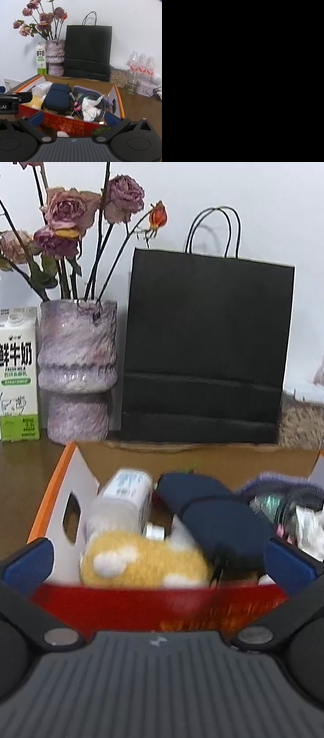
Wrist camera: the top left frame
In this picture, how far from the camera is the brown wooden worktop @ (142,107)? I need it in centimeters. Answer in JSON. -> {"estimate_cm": 33.7}
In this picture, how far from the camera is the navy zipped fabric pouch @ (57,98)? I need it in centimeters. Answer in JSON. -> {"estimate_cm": 23.7}
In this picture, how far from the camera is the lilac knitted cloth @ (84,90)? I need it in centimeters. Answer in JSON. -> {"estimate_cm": 28.4}
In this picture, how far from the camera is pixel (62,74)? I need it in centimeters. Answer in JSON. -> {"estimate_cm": 61.4}
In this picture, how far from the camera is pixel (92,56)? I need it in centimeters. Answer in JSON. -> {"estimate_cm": 48.2}
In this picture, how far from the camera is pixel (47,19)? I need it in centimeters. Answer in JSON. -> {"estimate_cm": 37.4}
